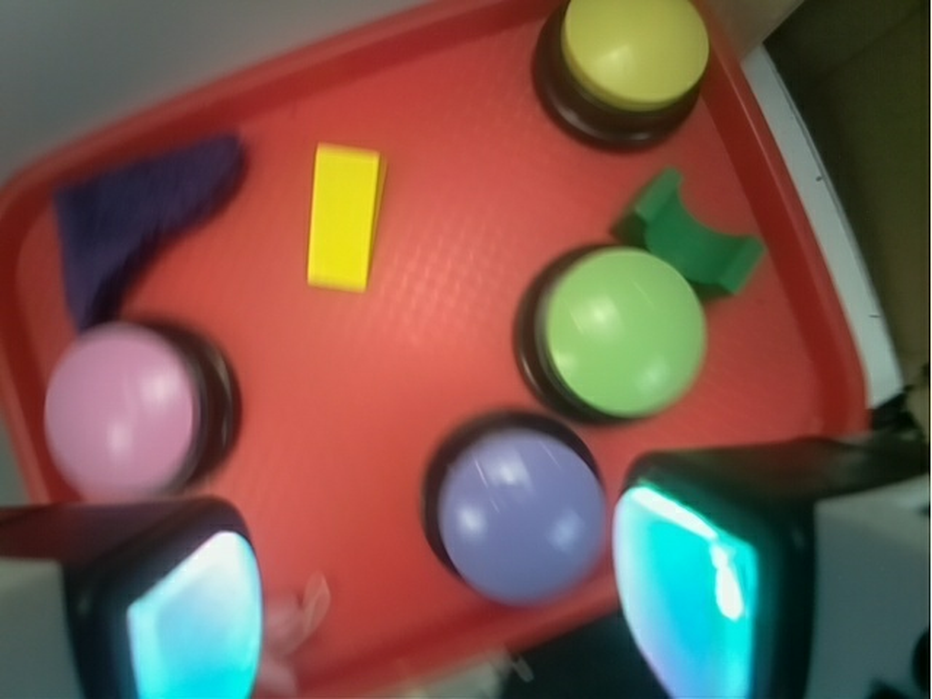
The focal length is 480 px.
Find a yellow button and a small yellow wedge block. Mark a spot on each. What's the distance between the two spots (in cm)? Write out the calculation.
Yellow button: pixel (634, 50), depth: about 20.6 cm
Small yellow wedge block: pixel (345, 214), depth: about 22.1 cm
Offset across the image: about 14.9 cm
Depth offset = 22.1 - 20.6 = 1.5 cm
Straight-line distance = sqrt(offset across the image^2 + depth offset^2) = sqrt(14.9^2 + 1.5^2) = 15.0 cm
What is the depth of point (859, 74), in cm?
22.2
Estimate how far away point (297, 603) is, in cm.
22.7
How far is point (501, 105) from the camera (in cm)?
24.3
